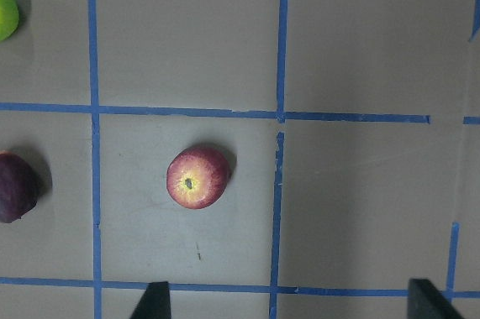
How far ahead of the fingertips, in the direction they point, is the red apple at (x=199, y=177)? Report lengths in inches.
11.5 inches along the approach axis.
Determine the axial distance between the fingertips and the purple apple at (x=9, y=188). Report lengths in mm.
That'd be 297 millimeters.
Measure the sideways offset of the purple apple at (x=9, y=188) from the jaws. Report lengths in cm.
It comes to 30.6 centimeters left.
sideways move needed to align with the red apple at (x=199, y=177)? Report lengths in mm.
Looks like 80 millimeters left.
